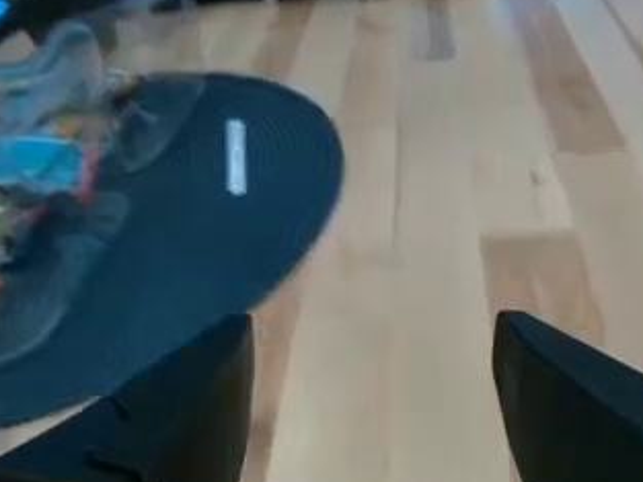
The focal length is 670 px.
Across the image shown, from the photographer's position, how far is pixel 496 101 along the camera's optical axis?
0.456 m

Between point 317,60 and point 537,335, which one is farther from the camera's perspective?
point 317,60

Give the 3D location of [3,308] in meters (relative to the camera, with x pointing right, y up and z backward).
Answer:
(-0.166, -0.035, -0.344)

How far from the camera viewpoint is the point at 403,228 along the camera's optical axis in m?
0.356

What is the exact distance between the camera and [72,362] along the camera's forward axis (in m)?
0.307

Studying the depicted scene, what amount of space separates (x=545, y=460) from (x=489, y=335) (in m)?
0.206

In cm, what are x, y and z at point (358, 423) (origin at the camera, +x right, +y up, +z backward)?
(1.4, -7.1, -26.2)

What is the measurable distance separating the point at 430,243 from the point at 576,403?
10.51 inches

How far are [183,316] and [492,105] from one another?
0.258 meters

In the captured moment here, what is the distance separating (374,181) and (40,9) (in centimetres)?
40.8

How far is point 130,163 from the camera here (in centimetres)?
44.9

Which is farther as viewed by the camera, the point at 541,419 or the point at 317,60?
the point at 317,60

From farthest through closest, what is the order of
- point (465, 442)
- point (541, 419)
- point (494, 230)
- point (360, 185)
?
point (360, 185), point (494, 230), point (465, 442), point (541, 419)

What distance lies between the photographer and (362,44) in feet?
1.882

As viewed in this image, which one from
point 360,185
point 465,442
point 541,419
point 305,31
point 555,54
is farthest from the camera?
point 305,31

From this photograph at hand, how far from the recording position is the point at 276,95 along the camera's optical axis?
0.512m

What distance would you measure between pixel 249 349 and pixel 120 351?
228 mm

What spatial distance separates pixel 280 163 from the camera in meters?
0.430

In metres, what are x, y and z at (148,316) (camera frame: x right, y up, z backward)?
(-0.085, -0.037, -0.326)

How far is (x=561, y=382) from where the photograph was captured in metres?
0.082

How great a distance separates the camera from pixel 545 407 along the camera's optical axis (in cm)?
8.6

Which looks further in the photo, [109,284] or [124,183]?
[124,183]

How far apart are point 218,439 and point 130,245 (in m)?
0.310
